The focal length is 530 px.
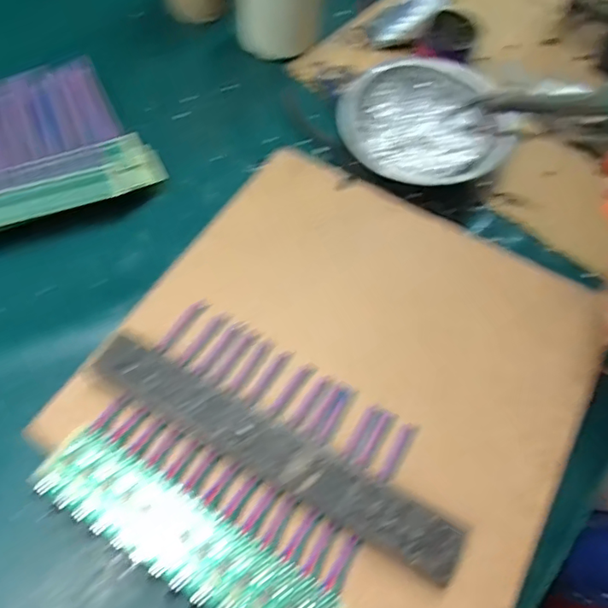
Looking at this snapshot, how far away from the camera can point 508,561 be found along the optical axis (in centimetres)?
26.7

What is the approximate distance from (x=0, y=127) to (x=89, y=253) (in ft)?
0.39

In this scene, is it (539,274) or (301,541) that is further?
(539,274)

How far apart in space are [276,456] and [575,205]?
0.954 ft

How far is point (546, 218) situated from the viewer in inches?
16.35

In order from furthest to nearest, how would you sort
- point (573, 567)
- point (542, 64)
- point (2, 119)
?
point (573, 567) → point (542, 64) → point (2, 119)

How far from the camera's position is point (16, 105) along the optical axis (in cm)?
40.3

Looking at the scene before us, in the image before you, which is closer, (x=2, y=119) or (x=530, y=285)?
(x=530, y=285)

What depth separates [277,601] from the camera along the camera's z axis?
0.25 meters

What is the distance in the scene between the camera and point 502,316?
0.33 m

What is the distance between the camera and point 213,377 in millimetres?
294

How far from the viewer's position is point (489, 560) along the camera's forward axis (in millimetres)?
266

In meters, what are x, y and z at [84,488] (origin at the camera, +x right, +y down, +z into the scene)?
(-0.111, 0.093, 0.263)

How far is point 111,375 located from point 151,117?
9.75 inches

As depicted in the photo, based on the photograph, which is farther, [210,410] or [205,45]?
[205,45]

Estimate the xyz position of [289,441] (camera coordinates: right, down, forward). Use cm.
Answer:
(-0.8, 7.0, 26.7)

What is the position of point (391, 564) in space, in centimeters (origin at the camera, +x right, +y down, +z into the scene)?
(4.3, 12.9, 25.8)

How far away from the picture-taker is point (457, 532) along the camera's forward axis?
25.7 cm

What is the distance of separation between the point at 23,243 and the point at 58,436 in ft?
0.55

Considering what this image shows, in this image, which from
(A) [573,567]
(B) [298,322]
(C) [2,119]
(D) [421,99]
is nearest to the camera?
(B) [298,322]

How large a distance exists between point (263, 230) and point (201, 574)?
21.4 cm

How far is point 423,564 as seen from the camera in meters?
0.25

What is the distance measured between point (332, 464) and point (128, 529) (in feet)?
0.35
